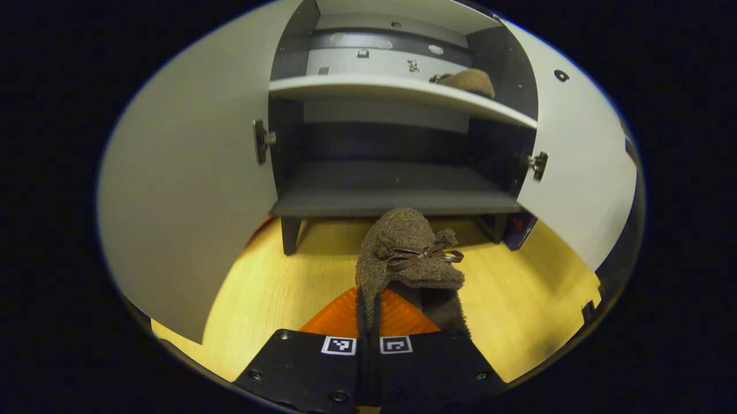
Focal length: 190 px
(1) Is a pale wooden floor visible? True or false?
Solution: true
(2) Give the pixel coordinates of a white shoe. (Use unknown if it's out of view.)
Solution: unknown
